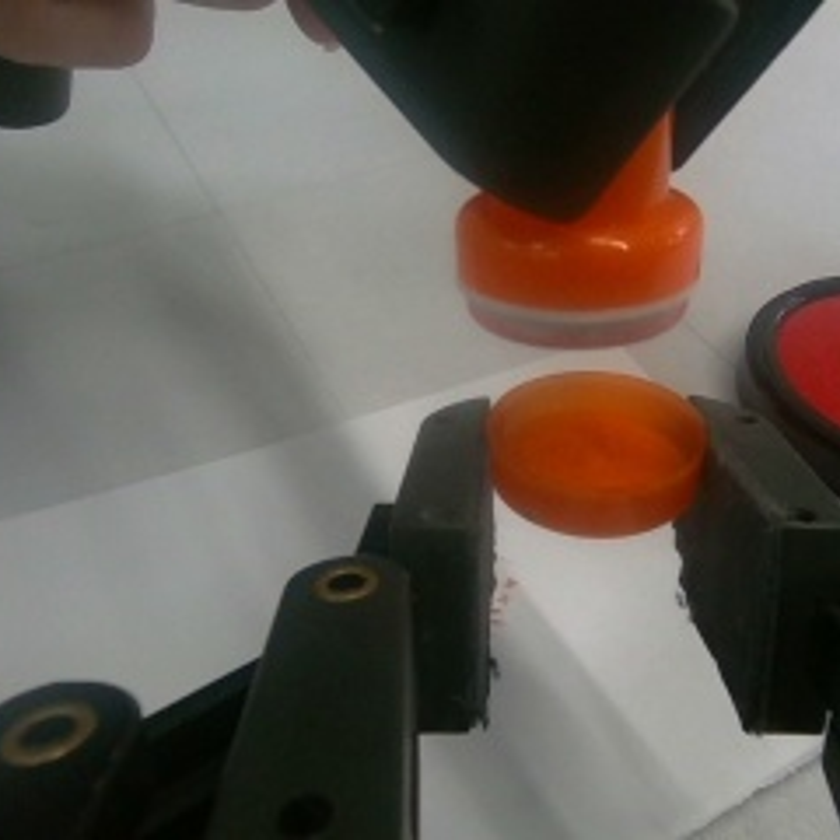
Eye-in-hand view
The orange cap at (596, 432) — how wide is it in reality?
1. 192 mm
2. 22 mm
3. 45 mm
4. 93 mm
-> 2
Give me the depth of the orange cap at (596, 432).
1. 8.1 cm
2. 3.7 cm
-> 1
